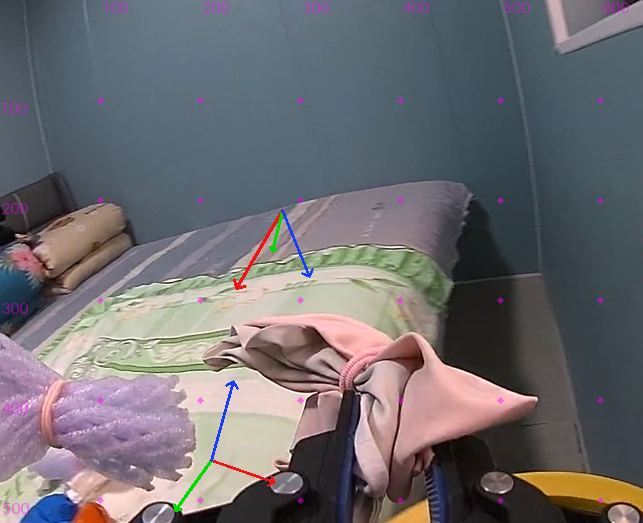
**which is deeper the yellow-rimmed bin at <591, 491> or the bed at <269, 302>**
bed

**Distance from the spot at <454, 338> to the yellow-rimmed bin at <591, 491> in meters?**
1.21

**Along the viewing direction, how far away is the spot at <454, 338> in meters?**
1.38

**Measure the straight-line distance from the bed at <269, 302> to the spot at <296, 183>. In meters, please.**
1.17

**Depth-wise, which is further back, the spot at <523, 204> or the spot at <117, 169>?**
spot at <117, 169>

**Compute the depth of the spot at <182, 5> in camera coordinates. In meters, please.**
1.67

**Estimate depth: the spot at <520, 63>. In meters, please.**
1.23

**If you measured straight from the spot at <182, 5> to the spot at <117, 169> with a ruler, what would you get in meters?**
0.96

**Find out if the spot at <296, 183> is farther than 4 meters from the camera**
no

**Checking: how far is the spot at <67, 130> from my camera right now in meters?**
2.19

